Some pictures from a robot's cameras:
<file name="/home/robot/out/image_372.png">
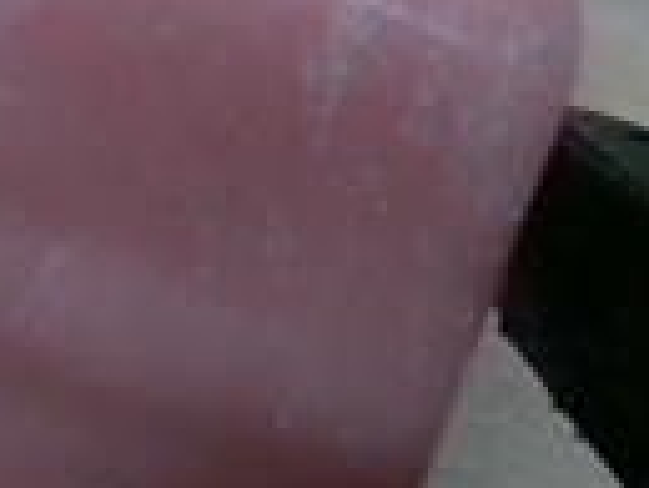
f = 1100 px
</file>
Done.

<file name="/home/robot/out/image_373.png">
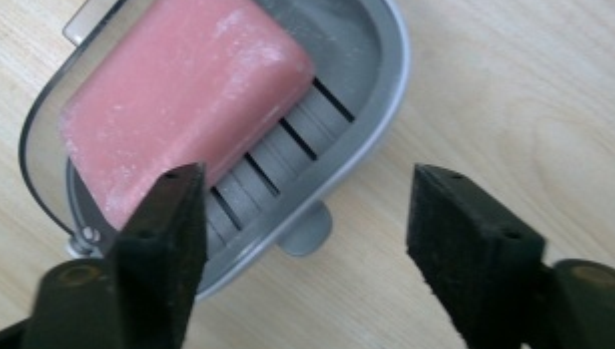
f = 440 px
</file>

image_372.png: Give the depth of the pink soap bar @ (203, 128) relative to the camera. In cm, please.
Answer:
7.2 cm
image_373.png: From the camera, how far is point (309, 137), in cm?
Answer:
17.0 cm
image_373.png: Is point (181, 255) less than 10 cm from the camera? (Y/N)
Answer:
Y
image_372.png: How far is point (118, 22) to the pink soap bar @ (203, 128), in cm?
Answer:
0.9 cm
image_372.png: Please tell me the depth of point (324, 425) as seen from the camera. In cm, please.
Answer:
8.2 cm
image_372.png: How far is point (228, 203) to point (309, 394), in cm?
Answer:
1.5 cm
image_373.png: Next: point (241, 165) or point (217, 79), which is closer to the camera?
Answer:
point (217, 79)
